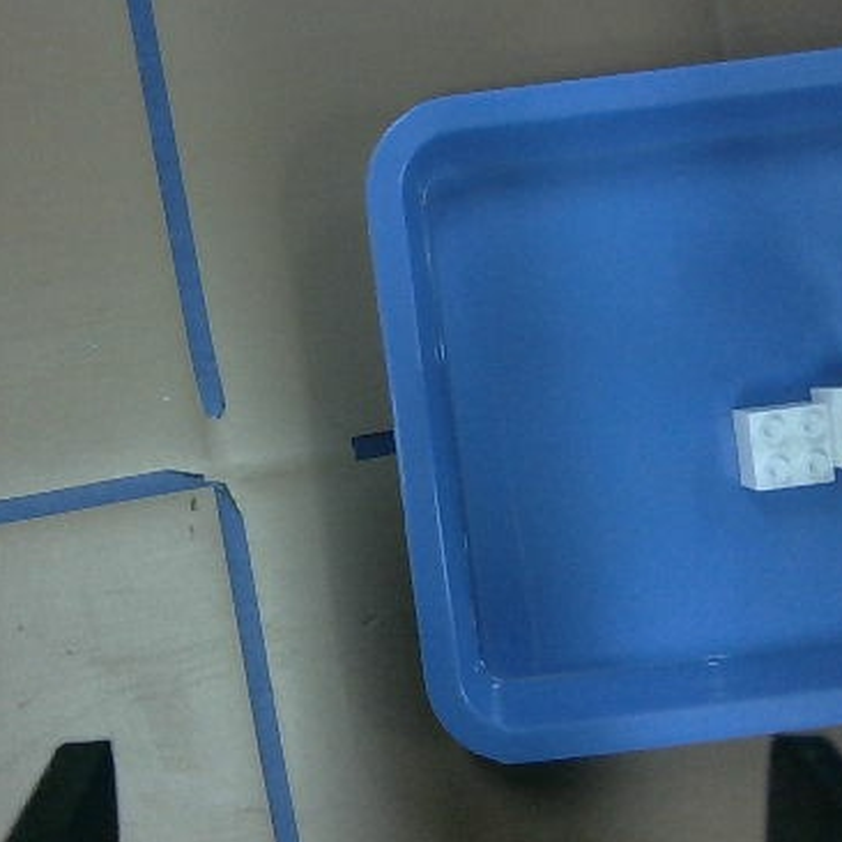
Compared to 0.07 m, is the block @ (781,438) wider? True or false? Answer: false
What's the range from the camera to the block @ (781,438)? Give it in m. A rough figure will do. Tell me briefly. Answer: Close to 0.43 m.
